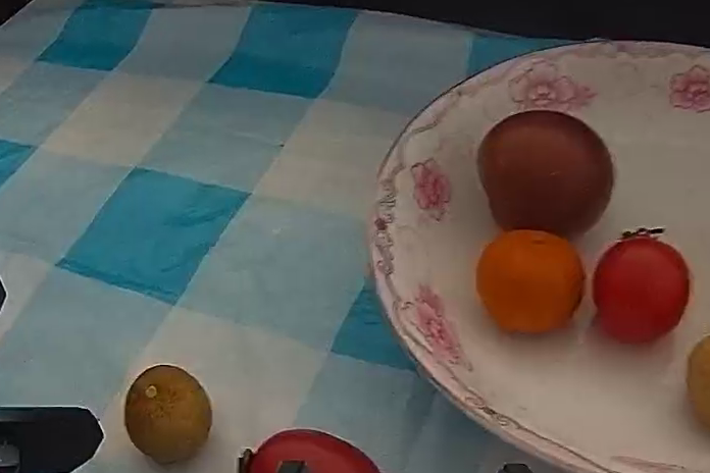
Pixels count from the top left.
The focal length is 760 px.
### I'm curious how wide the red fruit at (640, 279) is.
I'd estimate 2.6 centimetres.

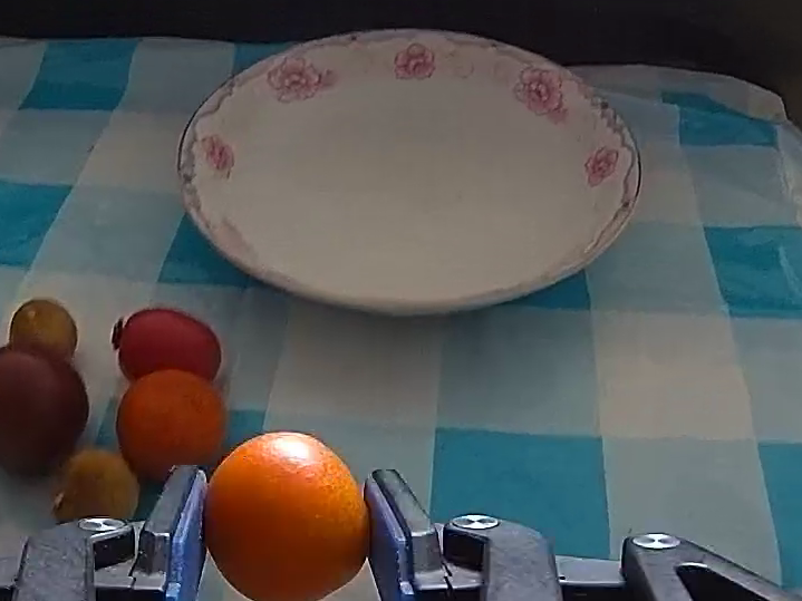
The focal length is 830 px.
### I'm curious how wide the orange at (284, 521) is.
I'd estimate 2.6 centimetres.

